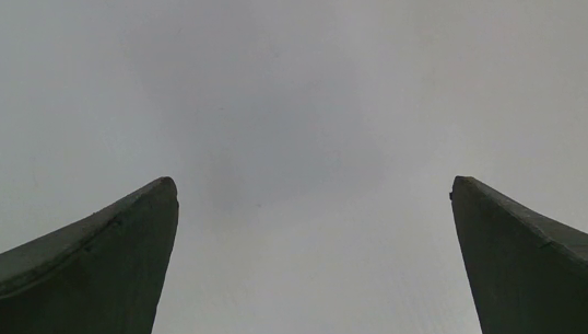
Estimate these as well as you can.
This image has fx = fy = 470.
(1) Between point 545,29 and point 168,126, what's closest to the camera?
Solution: point 545,29
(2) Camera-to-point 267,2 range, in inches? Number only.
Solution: 10.5
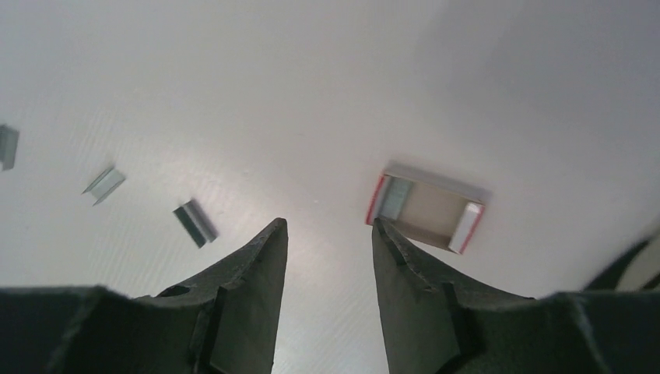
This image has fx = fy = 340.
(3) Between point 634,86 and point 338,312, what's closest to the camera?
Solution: point 634,86
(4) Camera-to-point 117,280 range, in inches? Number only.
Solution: 11.4
